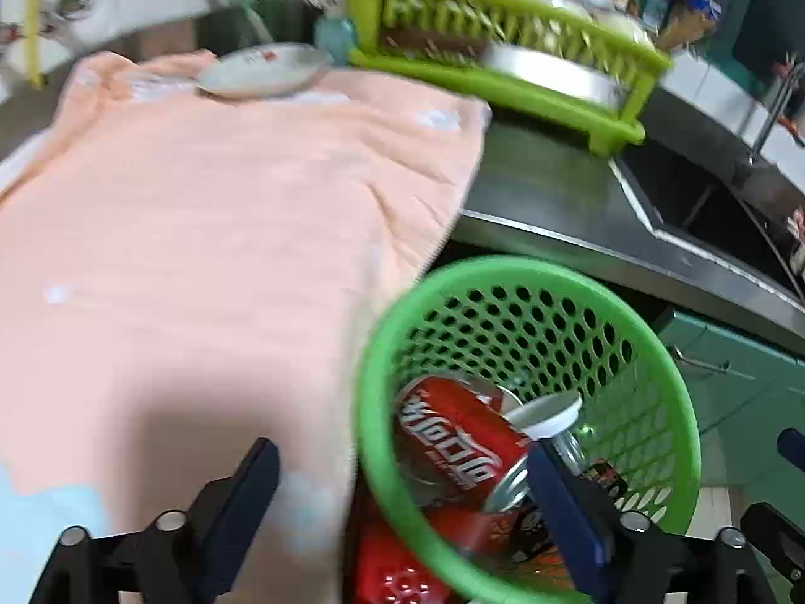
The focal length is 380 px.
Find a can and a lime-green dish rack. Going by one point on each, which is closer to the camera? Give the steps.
Can: pixel (453, 437), depth ≈ 26.0 cm
Lime-green dish rack: pixel (508, 24), depth ≈ 30.7 cm
Compare the depths: 26.0 < 30.7
Closer to the camera: can
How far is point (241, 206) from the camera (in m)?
0.248
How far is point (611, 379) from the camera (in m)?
0.332
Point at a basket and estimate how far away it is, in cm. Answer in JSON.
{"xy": [528, 325], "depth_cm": 36.5}
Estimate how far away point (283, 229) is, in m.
0.239
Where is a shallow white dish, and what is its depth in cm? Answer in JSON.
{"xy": [277, 69], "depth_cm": 41.5}
